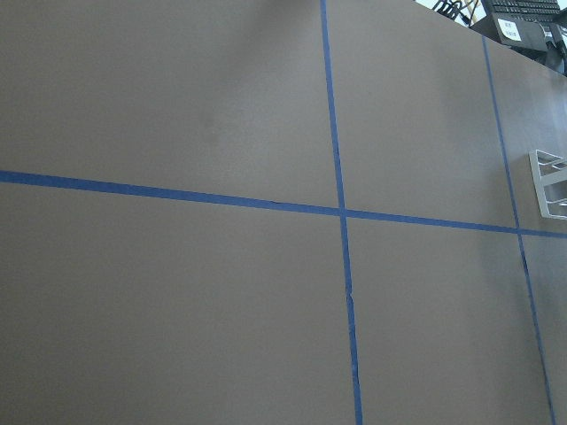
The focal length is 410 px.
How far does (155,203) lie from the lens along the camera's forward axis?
401mm

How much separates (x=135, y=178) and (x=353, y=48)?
38.4 cm

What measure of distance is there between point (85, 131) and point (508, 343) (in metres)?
0.65

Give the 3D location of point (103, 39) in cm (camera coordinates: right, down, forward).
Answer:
(-18.1, -17.6, 41.2)

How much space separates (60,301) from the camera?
34.1cm

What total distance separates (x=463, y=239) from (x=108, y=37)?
0.55 metres

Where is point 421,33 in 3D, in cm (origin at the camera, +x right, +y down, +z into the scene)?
(23.7, -31.3, 70.9)

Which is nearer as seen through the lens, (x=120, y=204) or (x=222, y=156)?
(x=120, y=204)

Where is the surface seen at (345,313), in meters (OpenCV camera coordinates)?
(0.072, 0.117, 0.487)

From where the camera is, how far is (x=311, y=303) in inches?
18.37

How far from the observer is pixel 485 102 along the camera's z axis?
76.6 centimetres

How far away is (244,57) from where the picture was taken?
0.50 metres

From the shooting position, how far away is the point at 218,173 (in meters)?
0.44

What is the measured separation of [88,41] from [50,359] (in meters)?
0.30

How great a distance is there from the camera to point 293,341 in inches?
17.45

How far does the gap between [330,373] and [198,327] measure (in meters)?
0.16

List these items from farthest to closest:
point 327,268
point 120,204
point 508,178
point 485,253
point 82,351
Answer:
point 508,178 → point 485,253 → point 327,268 → point 120,204 → point 82,351

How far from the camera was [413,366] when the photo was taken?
52.2 cm

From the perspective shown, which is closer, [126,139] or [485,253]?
[126,139]

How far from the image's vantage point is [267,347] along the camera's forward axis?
42.7 centimetres

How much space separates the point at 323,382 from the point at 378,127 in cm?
35.3

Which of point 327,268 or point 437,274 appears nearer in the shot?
point 327,268

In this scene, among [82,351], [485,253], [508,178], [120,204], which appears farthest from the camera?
[508,178]
